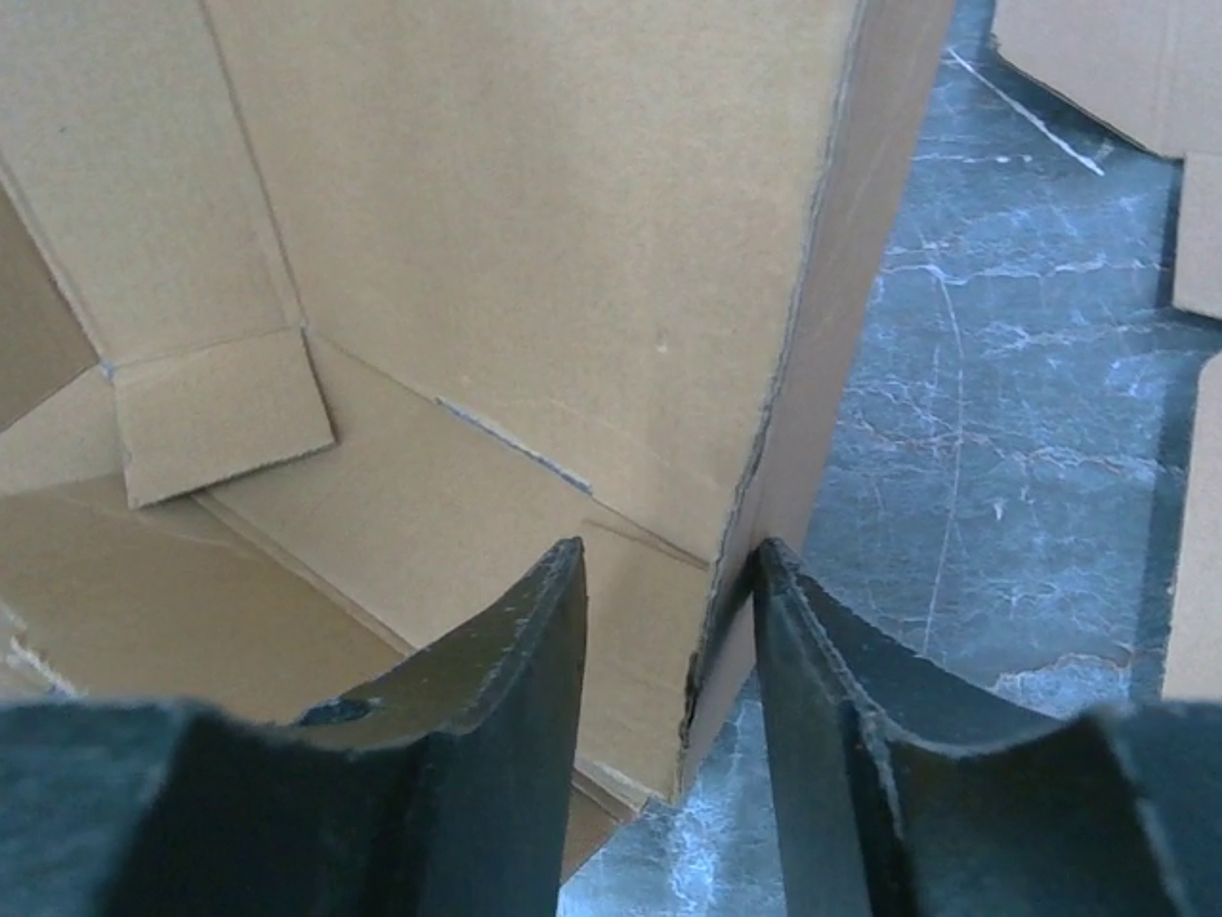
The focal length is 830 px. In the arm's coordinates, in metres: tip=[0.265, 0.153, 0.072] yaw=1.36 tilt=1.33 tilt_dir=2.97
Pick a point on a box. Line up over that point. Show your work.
Box: at (369, 285)
Going straight down, the gripper lands at: (698, 602)
Error right in the picture: about -0.080 m
Error up in the picture: about 0.082 m
Picture right, in the arm's axes = (cos(yaw), sin(yaw)) = (cos(1.36), sin(1.36)) = (0.209, 0.978)
Picture up, in the arm's axes = (-sin(yaw), cos(yaw)) = (-0.978, 0.209)
Move = error right * picture right + error up * picture up = -0.080 * (0.209, 0.978) + 0.082 * (-0.978, 0.209) = (-0.097, -0.061) m
New position = tip + move = (0.265, 0.153) + (-0.097, -0.061) = (0.168, 0.092) m
Length of the move = sqrt((-0.097)^2 + (-0.061)^2) = 0.115 m
Lined up to begin with (within 0.02 m)? 0.115 >= 0.02, so no
